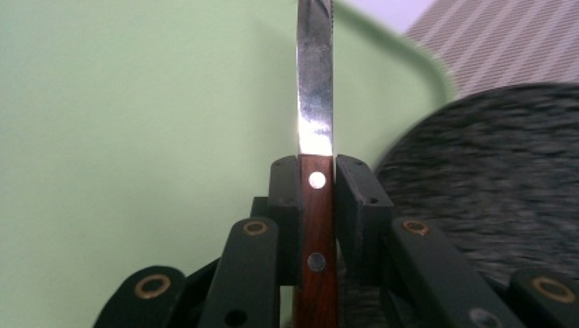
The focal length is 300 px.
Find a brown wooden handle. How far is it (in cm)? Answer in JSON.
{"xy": [316, 293], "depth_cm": 8.6}
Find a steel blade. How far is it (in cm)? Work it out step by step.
Location: (310, 44)
Endpoints: (298, 77), (332, 77)
Apparent size = 332 - 298 = 34 px
Actual size ~ 1.1 cm
Depth = focal length * actual size / apparent size = 300 * 1.1 / 34 = 9.7 cm
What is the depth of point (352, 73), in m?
0.18
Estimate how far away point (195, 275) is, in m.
0.07
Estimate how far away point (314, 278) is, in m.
0.09
